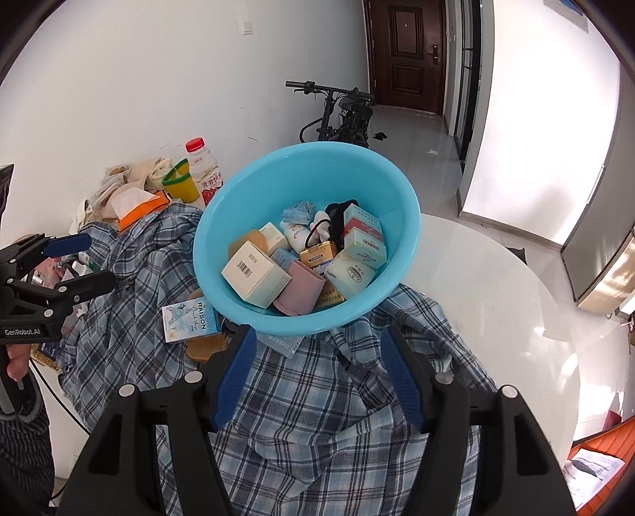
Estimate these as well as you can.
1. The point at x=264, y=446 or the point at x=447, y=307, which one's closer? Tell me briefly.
Should be the point at x=264, y=446.
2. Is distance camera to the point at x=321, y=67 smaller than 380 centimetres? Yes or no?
Yes
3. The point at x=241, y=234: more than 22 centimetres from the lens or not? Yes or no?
Yes
